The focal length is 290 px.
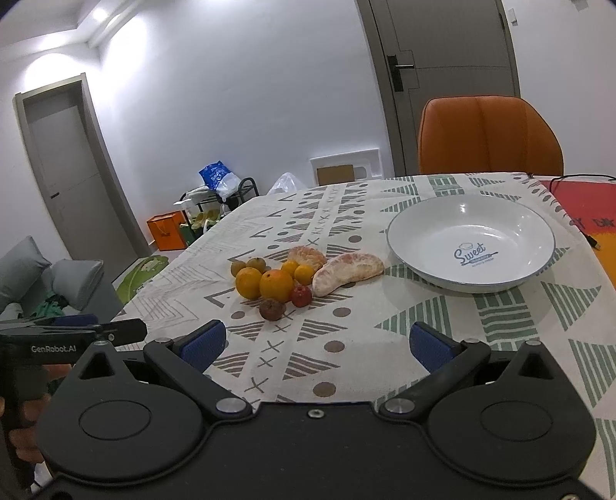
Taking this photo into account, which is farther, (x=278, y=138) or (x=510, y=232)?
(x=278, y=138)

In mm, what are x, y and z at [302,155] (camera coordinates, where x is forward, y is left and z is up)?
(1869, 98, 672)

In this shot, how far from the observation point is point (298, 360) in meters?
0.253

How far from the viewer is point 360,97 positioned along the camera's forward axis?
1.556 meters

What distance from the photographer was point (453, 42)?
3.880ft

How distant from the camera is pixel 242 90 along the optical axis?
5.595 ft

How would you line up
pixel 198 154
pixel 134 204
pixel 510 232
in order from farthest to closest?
pixel 134 204 > pixel 198 154 > pixel 510 232

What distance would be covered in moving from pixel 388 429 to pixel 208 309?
1.138 feet

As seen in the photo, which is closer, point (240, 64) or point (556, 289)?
point (556, 289)

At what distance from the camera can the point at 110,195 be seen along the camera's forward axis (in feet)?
7.328

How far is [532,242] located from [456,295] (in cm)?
12.4

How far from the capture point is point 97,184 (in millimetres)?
2102

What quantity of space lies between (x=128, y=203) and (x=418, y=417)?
303.4 centimetres

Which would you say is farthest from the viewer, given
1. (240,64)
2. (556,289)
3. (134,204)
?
(134,204)

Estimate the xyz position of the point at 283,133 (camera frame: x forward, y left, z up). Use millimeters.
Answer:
(1818, 223, 816)

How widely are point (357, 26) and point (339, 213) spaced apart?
152.3 cm

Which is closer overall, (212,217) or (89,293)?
(89,293)

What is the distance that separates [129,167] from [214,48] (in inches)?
58.63

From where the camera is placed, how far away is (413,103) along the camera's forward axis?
1.475 meters

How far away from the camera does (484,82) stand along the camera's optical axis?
4.120 feet

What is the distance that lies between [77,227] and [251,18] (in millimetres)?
2217

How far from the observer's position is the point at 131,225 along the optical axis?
2.398 meters

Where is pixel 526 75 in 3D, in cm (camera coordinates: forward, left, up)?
(103.9, -117.4, 100.3)
